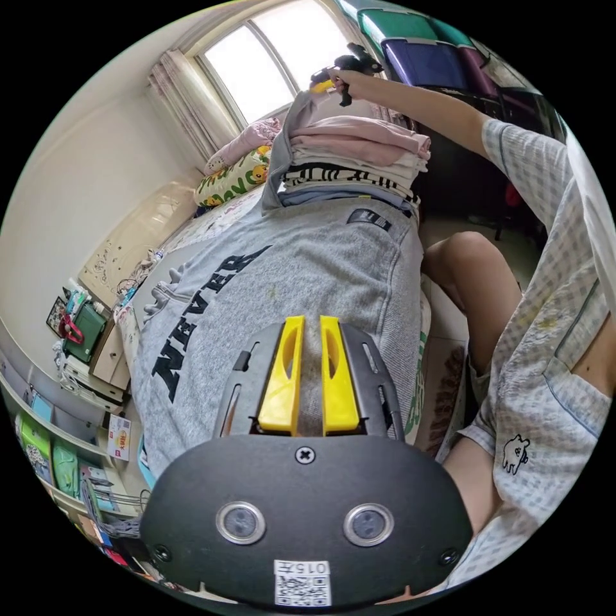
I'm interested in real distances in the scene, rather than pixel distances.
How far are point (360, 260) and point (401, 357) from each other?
220 mm

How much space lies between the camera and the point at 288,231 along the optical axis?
581 millimetres

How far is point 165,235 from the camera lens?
2575 mm

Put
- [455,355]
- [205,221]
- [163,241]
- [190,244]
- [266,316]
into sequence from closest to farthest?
[266,316] → [455,355] → [190,244] → [205,221] → [163,241]

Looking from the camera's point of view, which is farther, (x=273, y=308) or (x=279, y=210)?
(x=279, y=210)

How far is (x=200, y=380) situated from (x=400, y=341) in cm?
43.1

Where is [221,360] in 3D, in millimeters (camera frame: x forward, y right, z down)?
(367, -197, 104)

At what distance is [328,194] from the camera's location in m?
0.662

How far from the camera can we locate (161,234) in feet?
8.214

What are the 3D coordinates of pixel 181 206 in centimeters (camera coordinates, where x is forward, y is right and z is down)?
(268.9, -257.7, -214.4)

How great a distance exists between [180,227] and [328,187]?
3.572 m

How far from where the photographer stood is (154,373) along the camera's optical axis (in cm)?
44.9

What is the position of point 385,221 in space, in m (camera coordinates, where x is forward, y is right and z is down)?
(0.454, 0.221, -0.265)

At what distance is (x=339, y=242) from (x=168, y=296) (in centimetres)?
87.1

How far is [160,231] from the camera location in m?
2.481

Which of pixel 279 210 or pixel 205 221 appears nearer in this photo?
pixel 279 210

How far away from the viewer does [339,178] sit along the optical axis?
2.027 ft

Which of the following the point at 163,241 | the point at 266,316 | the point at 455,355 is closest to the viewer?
the point at 266,316

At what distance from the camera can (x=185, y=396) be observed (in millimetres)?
352

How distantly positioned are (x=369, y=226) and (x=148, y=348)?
949 mm

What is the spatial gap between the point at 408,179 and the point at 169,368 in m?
1.077

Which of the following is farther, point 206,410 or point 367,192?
point 367,192

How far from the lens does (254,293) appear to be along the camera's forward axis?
44.8 centimetres
